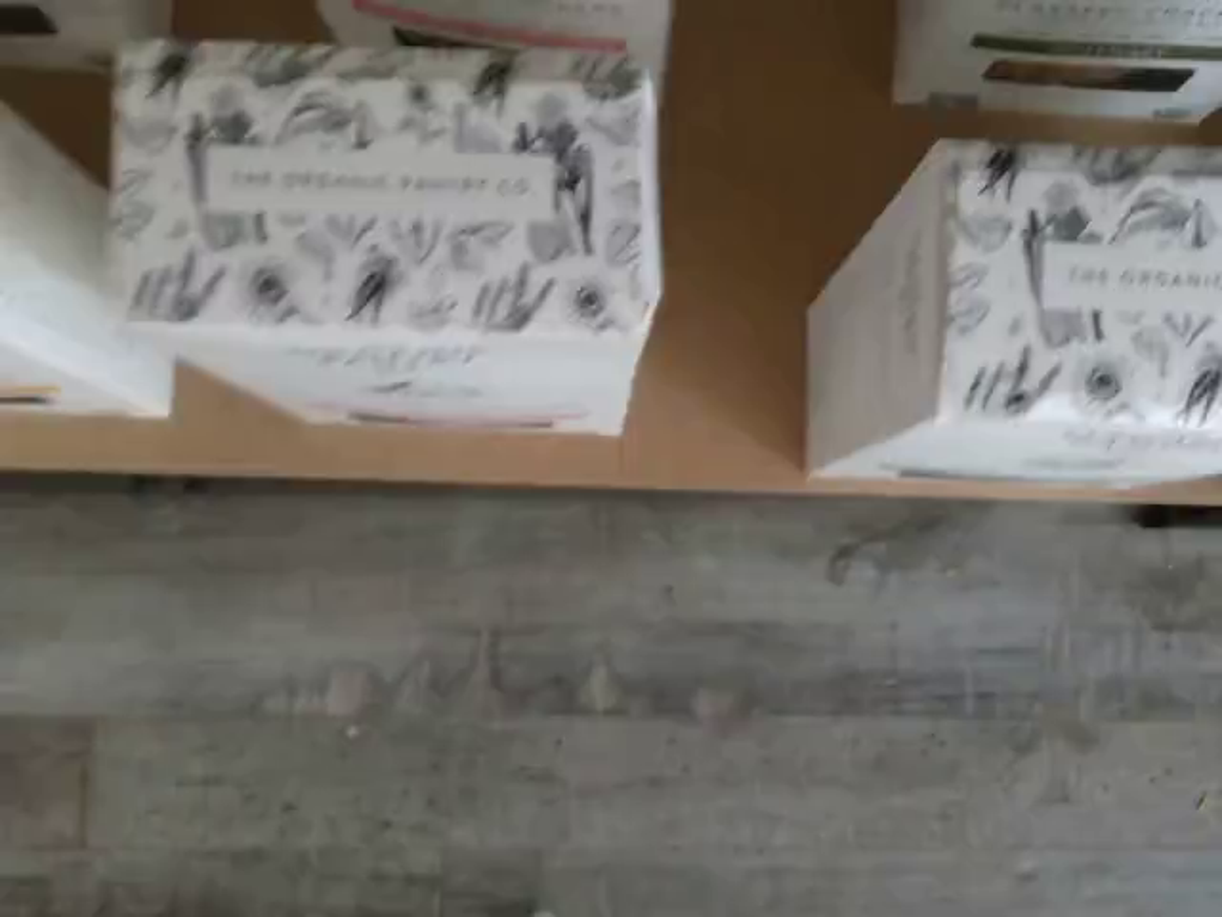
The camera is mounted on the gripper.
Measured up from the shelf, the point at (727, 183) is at 0 inches.
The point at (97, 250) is 3 inches above the shelf.
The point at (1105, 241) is 7 inches above the shelf.
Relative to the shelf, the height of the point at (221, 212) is 7 inches.
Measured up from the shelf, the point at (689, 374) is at 0 inches.
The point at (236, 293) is 7 inches above the shelf.
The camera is 17 inches above the shelf.
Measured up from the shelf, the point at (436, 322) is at 7 inches.
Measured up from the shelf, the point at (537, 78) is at 7 inches.
